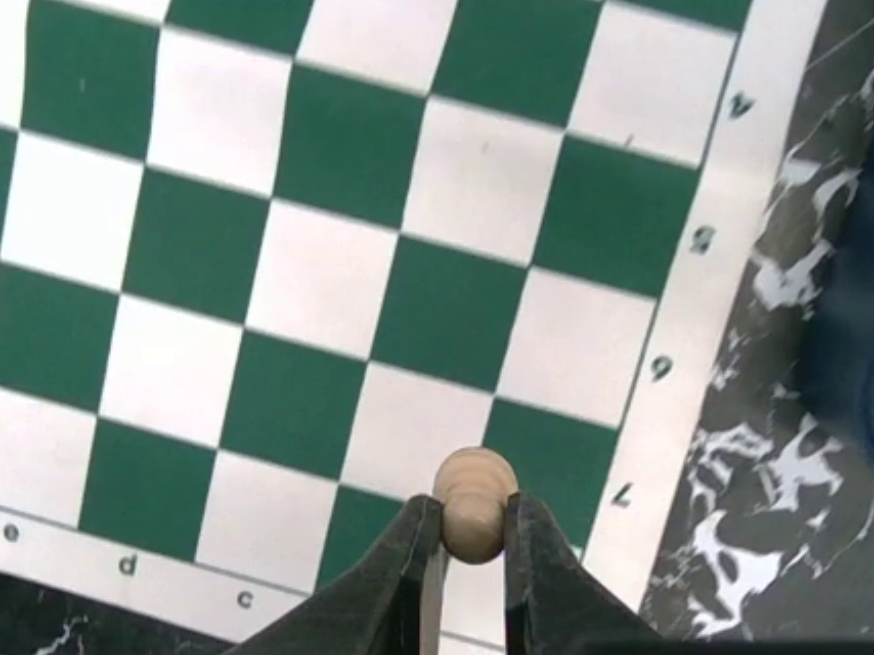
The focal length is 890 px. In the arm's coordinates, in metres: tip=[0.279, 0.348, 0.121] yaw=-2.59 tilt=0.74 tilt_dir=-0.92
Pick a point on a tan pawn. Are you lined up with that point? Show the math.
Tan pawn: pixel (477, 479)
Where the gripper would land if it went straight down: (520, 423)
Error right in the picture ≈ 0.001 m
Error up in the picture ≈ 0.005 m (measured in the arm's xy plane; from this camera angle, the point appears below the landing spot)
Picture right, in the arm's axes = (cos(yaw), sin(yaw)) = (cos(-2.59), sin(-2.59)) = (-0.852, -0.524)
Picture up, in the arm's axes = (-sin(yaw), cos(yaw)) = (0.524, -0.852)
Move = error right × picture right + error up × picture up = 0.001 × (-0.852, -0.524) + 0.005 × (0.524, -0.852) = (0.002, -0.005) m
Goal = tip + move = (0.279, 0.348) + (0.002, -0.005) = (0.281, 0.343) m
Length of the move = √(0.002² + (-0.005)²) = 0.005 m
Lined up (within 0.02 m)? 0.005 < 0.02, so yes
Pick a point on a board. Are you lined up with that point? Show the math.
Board: pixel (183, 213)
Where the gripper would land if it went straight down: (520, 423)
Error right in the picture ≈ -0.093 m
Error up in the picture ≈ 0.058 m
Picture right, in the arm's axes = (cos(yaw), sin(yaw)) = (cos(-2.59), sin(-2.59)) = (-0.852, -0.524)
Picture up, in the arm's axes = (-sin(yaw), cos(yaw)) = (0.524, -0.852)
Move = error right × picture right + error up × picture up = -0.093 × (-0.852, -0.524) + 0.058 × (0.524, -0.852) = (0.110, -0.001) m
Goal = tip + move = (0.279, 0.348) + (0.110, -0.001) = (0.389, 0.347) m
Length of the move = √(0.110² + (-0.001)²) = 0.110 m
Lined up (within 0.02 m)? 0.110 ≥ 0.02, so no
